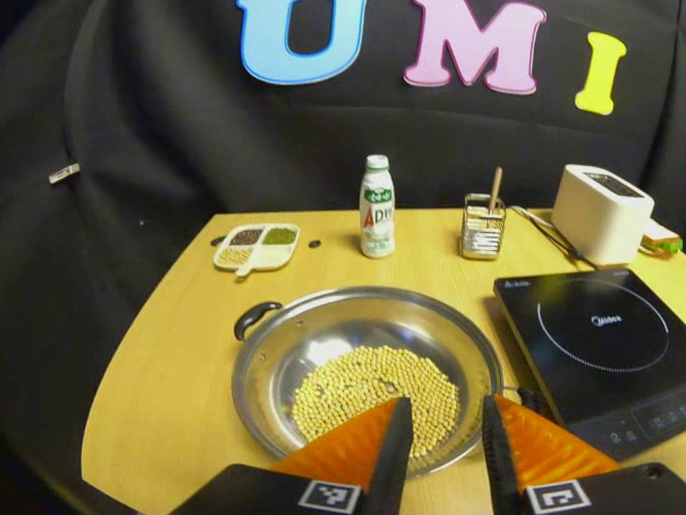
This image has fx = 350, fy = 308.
From where the picture was taken, the spot at pixel (439, 14) is about 58.3 cm away.
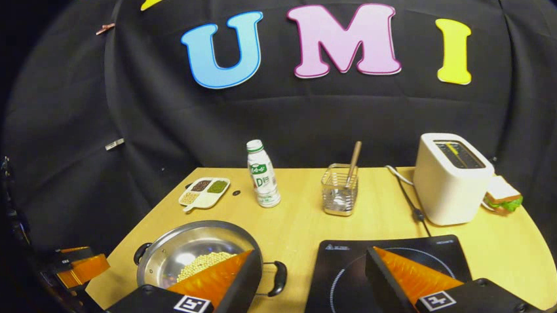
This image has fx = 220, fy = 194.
From where the picture was taken, the induction cooktop at pixel (349, 312) is about 21.0 cm away.
